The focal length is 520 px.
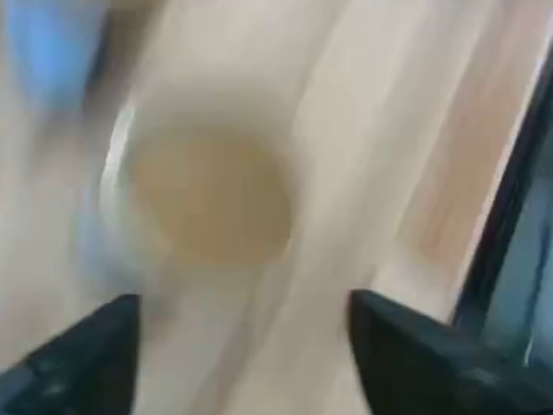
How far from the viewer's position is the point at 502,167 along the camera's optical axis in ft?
1.202

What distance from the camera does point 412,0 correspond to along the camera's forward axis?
0.362 metres

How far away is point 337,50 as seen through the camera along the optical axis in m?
0.325

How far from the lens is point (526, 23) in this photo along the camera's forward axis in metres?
0.412

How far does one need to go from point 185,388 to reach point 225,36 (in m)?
0.189

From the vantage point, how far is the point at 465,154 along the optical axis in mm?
354

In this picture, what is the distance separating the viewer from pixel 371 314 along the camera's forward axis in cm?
9.6

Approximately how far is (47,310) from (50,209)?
0.047 m

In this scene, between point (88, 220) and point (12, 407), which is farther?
point (88, 220)

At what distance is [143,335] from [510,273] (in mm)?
234

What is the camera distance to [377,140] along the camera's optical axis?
1.063 ft

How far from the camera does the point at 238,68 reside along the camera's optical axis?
0.952ft

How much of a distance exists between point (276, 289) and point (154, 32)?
0.150m

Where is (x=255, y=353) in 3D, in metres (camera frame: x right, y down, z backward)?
(-0.011, 0.073, -0.261)

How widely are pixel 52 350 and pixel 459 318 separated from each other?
0.289m

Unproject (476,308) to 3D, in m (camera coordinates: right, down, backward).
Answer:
(0.117, 0.061, -0.330)

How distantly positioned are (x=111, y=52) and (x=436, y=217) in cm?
21.2

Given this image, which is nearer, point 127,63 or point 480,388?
point 480,388

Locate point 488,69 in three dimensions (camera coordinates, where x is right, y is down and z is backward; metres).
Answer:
(0.140, -0.093, -0.381)

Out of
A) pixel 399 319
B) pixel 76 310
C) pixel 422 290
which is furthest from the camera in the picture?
pixel 422 290

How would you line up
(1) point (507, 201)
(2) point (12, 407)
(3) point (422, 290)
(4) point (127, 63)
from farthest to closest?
1. (1) point (507, 201)
2. (3) point (422, 290)
3. (4) point (127, 63)
4. (2) point (12, 407)

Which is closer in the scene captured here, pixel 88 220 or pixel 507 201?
pixel 88 220

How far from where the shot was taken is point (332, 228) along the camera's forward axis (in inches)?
11.68
